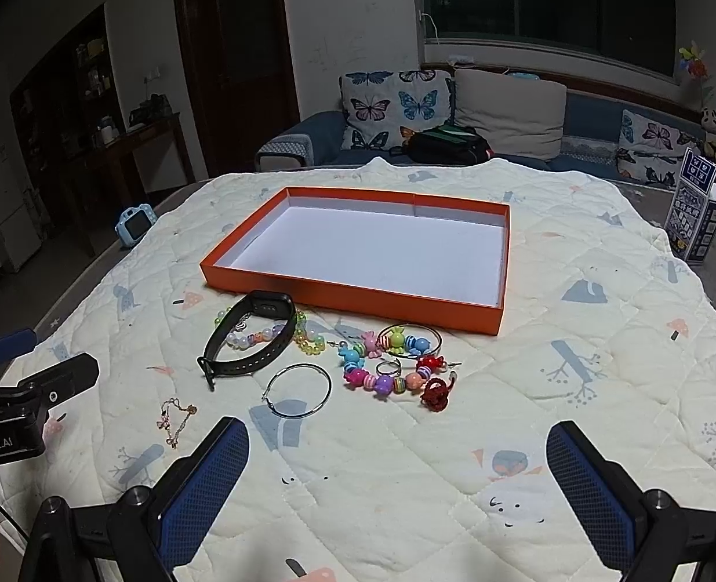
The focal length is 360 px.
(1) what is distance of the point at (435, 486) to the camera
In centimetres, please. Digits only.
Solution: 18
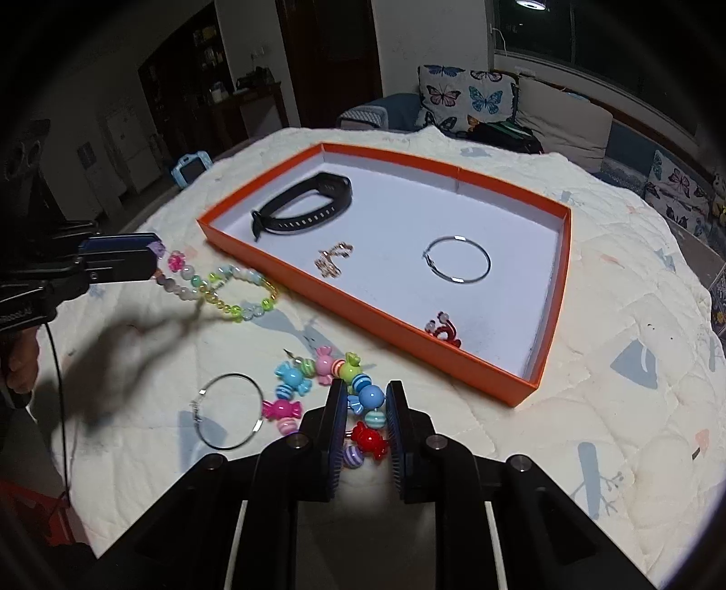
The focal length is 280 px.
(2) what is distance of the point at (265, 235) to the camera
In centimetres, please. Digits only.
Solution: 24
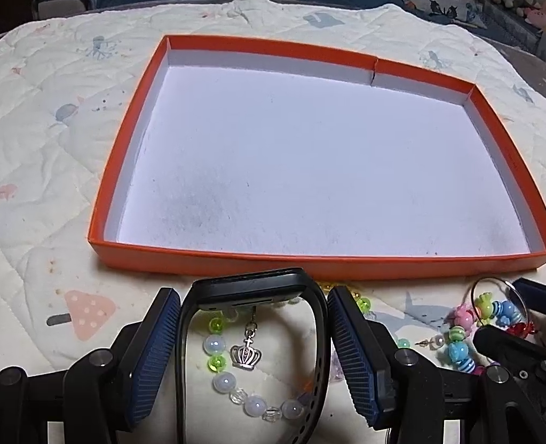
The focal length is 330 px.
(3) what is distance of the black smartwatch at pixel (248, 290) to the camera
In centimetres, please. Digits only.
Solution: 12
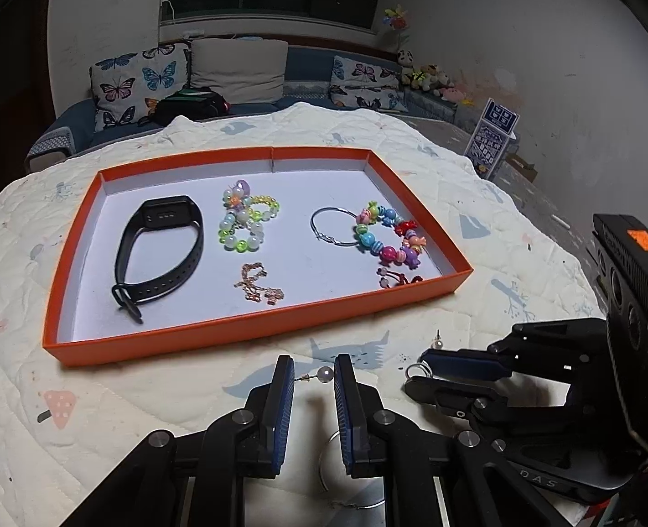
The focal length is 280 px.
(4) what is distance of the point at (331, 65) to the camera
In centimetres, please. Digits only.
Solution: 170
